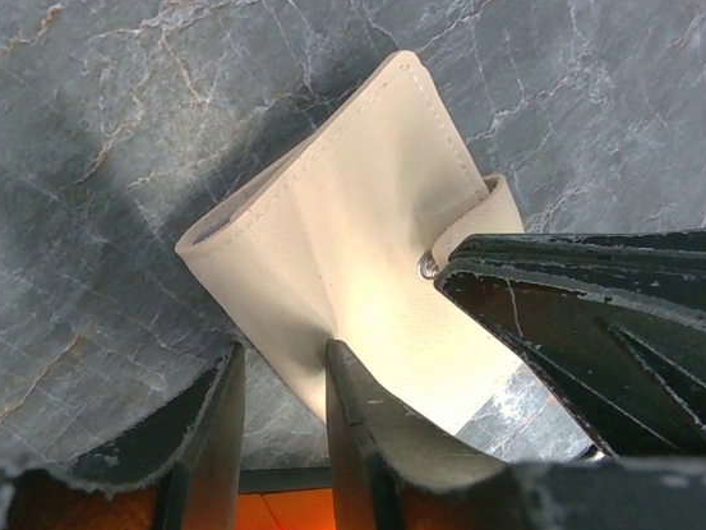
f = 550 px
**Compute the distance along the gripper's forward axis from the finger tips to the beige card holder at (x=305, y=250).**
~0.9 cm

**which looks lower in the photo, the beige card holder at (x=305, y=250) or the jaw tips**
the jaw tips

